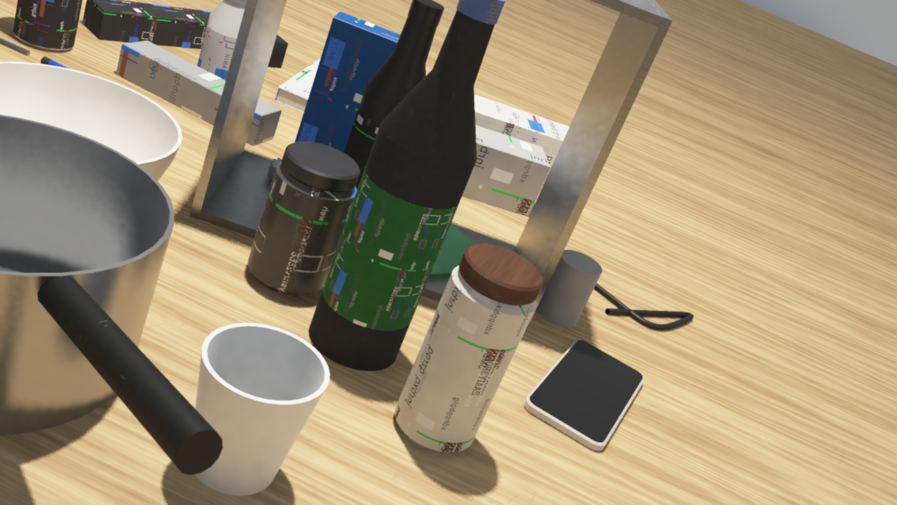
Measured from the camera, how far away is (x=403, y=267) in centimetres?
69.2

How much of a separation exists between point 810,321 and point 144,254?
90.2 centimetres

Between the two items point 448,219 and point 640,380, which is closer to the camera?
point 448,219

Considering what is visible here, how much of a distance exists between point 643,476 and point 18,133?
1.759 feet

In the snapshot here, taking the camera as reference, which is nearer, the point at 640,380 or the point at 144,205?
the point at 144,205

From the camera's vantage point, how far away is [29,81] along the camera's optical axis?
0.827 metres

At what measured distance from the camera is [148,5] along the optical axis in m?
1.208

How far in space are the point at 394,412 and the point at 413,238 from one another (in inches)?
5.13

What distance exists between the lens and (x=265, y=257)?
77.5 centimetres

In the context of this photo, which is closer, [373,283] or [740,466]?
[373,283]

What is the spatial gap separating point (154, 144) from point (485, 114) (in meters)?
0.491

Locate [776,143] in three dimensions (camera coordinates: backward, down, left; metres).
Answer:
(-2.061, -0.242, -0.728)

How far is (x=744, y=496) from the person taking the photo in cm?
77.3

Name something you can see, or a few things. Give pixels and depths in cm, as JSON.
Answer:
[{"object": "phone", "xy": [585, 394], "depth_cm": 80.7}]

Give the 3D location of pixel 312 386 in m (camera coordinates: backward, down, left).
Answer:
(-0.580, 0.083, 0.085)

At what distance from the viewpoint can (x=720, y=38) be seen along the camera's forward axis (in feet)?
10.823

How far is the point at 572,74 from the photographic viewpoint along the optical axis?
1929mm

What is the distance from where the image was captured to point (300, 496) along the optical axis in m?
0.589
